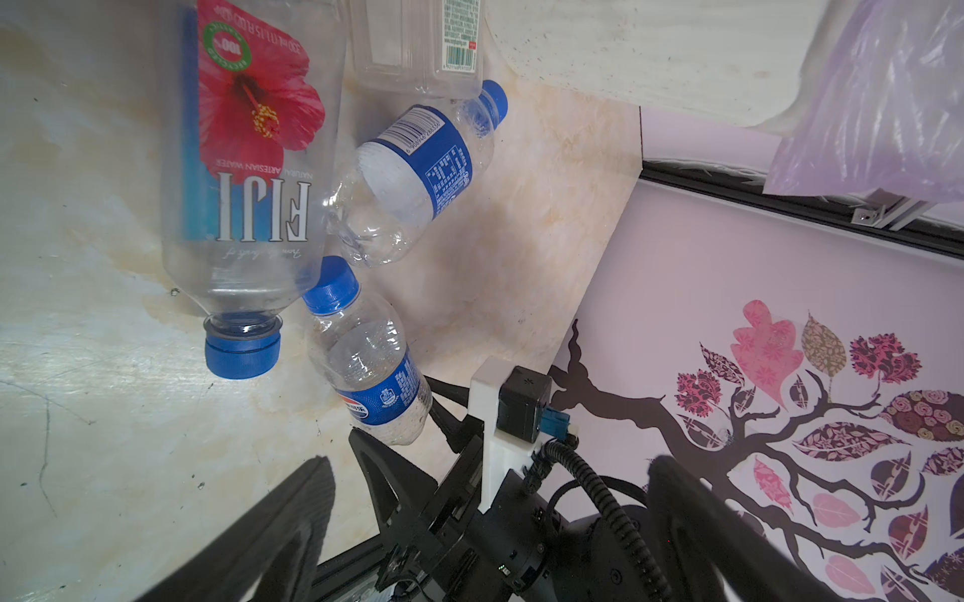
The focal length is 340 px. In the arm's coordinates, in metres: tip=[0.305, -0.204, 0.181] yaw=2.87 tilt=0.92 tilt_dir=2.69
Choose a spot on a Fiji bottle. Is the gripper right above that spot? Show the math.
Fiji bottle: at (250, 183)
Where the gripper would land: (273, 308)
Error right in the picture ≈ 0.008 m (measured parallel to the ground, though from here the point appears left of the landing spot)
Error up in the picture ≈ 0.053 m
Picture right, in the arm's axes = (cos(yaw), sin(yaw)) = (cos(2.87), sin(2.87)) = (-0.963, 0.268)
Picture up, in the arm's axes = (-sin(yaw), cos(yaw)) = (-0.268, -0.963)
Move = error right · picture right + error up · picture up = 0.008 · (-0.963, 0.268) + 0.053 · (-0.268, -0.963) = (-0.022, -0.049) m
New position = tip + move = (0.305, -0.204) + (-0.022, -0.049) = (0.283, -0.253) m
Distance to move = √((-0.022)² + (-0.049)²) = 0.054 m
Lined up (within 0.02 m)? 0.054 ≥ 0.02, so no
